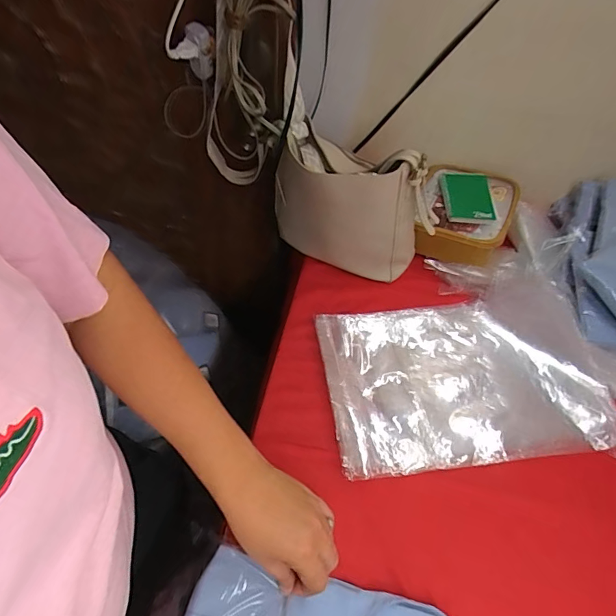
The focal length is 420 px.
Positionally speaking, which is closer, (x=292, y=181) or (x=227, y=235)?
(x=292, y=181)

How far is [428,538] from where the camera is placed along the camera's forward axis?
0.497m

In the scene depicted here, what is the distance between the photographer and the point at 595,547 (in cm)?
50.6

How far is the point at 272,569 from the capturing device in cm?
41.2

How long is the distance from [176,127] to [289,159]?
254 mm

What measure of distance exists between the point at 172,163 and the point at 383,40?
432 millimetres

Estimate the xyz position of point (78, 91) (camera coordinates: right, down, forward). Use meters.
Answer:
(-0.394, -0.372, 0.724)

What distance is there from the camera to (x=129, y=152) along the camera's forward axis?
2.669 ft

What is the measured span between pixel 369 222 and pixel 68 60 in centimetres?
55.9

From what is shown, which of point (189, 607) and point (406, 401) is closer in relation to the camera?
point (189, 607)

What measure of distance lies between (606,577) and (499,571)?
0.420ft

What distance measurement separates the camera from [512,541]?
50.3 centimetres

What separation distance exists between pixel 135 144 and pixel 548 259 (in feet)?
2.542

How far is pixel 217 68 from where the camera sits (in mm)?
595

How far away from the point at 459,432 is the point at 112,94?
77.0 cm

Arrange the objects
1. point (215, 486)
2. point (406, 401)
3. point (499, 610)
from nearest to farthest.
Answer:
point (215, 486) < point (499, 610) < point (406, 401)

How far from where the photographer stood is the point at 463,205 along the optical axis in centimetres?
82.2

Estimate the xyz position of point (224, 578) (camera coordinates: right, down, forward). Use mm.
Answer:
(-85, 277, 432)

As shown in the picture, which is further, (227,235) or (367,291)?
(227,235)

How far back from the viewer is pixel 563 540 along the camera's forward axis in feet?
1.668

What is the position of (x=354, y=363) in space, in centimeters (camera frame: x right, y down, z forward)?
(6.8, 8.2, 61.8)

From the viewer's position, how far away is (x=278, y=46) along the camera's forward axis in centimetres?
59.4

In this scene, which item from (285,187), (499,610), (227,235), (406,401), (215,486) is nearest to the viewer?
(215,486)
